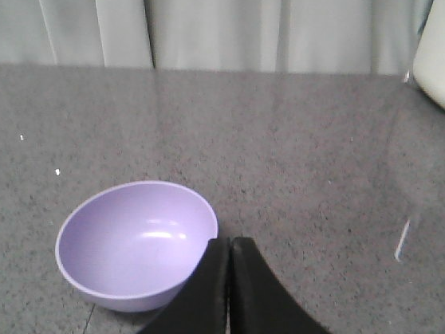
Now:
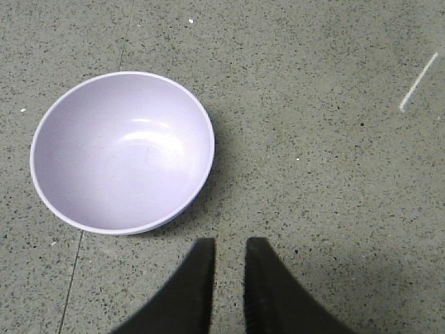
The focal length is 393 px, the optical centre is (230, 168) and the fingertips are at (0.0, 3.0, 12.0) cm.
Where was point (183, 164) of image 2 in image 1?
[189, 254]
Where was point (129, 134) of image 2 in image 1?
[145, 232]
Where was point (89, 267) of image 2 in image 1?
out of view
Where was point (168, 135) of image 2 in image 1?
[179, 232]
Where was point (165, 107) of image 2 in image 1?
[178, 208]
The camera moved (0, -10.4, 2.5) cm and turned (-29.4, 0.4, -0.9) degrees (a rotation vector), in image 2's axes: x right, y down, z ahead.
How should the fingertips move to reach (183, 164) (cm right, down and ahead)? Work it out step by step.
In image 1: (189, 254)
Lens distortion: small
Without the rotation = (189, 254) rotated by (29.4, -0.4, 0.9) degrees = (185, 47)
Parallax in y = 47 - 164 = -117 px
Pixels from centre = 47 - 168 = -121 px
Depth = (focal length × move down - pixels from centre × move ahead) / parallax = (393 × (-10.4) - (-121) × 2.5) / (-117) = (-4087.2 - (-302.5)) / (-117) = -3784.7 / (-117) = 32.3 cm
Right of the camera = (x - centre x) × depth / focal length = (183 - 230) × 32.3 / 393 = -3.9 cm
Down from the camera = (y - centre y) × depth / focal length = (164 - 168) × 32.3 / 393 = -0.3 cm
From the fingertips = (right, down, depth) - fingertips = (-3.9, -0.3, 32.3) - (0.0, 3.0, 12.0) = (-3.9, -3.3, 20.3) cm
If I closed now, would that point be between the fingertips? no
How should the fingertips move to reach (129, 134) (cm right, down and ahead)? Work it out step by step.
In image 1: (145, 232)
Lens distortion: small
Without the rotation = (145, 232) rotated by (29.4, -0.4, 0.9) degrees = (138, 22)
Parallax in y = 22 - 134 = -112 px
Pixels from centre = 22 - 168 = -146 px
Depth = (focal length × move down - pixels from centre × move ahead) / parallax = (393 × (-10.4) - (-146) × 2.5) / (-112) = (-4087.2 - (-365)) / (-112) = -3722.2 / (-112) = 33.2 cm
Right of the camera = (x - centre x) × depth / focal length = (129 - 230) × 33.2 / 393 = -8.5 cm
Down from the camera = (y - centre y) × depth / focal length = (134 - 168) × 33.2 / 393 = -2.9 cm
From the fingertips = (right, down, depth) - fingertips = (-8.5, -2.9, 33.2) - (0.0, 3.0, 12.0) = (-8.5, -5.9, 21.2) cm
If I closed now, would that point be between the fingertips? no
